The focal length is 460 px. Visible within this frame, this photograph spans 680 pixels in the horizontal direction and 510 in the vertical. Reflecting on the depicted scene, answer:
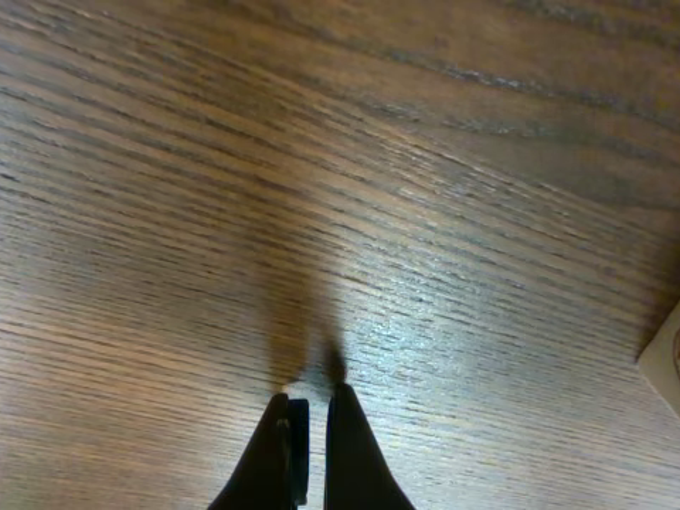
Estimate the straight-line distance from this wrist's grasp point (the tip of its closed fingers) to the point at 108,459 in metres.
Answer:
0.05

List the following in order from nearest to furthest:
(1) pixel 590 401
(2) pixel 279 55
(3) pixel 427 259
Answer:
1. (2) pixel 279 55
2. (3) pixel 427 259
3. (1) pixel 590 401

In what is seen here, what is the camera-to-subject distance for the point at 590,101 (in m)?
0.07

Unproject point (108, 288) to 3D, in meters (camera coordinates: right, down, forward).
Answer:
(-0.040, 0.006, 0.077)

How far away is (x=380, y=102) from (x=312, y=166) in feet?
0.04

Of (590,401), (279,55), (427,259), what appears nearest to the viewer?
(279,55)

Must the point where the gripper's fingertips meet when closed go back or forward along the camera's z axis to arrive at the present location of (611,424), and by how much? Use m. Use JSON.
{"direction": "forward", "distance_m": 0.023}

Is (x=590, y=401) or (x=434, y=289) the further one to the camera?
(x=590, y=401)

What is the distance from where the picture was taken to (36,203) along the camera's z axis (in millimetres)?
67

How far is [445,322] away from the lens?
0.298 feet

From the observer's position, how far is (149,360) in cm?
8.8

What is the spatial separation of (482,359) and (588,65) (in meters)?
0.06

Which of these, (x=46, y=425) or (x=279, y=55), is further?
(x=46, y=425)

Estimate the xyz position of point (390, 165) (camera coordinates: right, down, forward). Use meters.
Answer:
(0.007, -0.014, 0.071)

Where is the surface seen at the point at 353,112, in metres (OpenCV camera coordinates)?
(0.002, -0.020, 0.065)

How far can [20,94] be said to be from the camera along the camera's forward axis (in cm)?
5.8

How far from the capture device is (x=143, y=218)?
7.0cm

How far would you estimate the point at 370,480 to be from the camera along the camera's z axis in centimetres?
6.3

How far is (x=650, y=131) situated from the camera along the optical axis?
0.07 metres

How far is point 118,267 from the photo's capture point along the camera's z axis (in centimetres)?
7.5

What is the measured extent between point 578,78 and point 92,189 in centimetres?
7.2

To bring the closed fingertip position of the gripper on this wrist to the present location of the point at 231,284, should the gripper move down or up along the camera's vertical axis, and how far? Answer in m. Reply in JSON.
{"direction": "up", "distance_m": 0.029}

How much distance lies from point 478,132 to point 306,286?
3.7 centimetres

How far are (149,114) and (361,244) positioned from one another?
39mm

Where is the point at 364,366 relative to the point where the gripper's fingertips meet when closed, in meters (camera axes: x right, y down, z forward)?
(0.014, -0.011, 0.001)

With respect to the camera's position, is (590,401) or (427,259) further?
(590,401)
